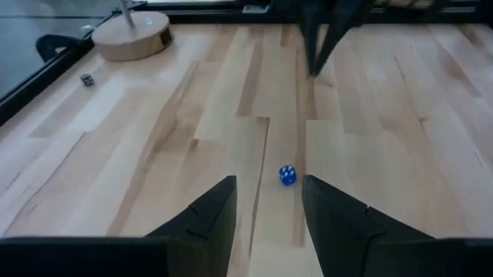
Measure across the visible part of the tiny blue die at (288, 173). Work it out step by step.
Actual size ~ 1.9 cm
Opposite edges: (288, 165), (288, 185)
Size in pixels = 185 - 165 = 20 px
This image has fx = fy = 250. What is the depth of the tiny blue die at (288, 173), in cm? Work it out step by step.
Distance = focal length * actual size / size in pixels = 250 * 1.9 / 20 = 23.8 cm
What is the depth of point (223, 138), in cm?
29.3
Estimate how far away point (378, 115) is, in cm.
30.2
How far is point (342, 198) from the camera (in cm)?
8.1
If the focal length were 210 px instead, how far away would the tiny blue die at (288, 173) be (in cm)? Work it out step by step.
Distance = focal length * actual size / size in pixels = 210 * 1.9 / 20 = 19.9 cm
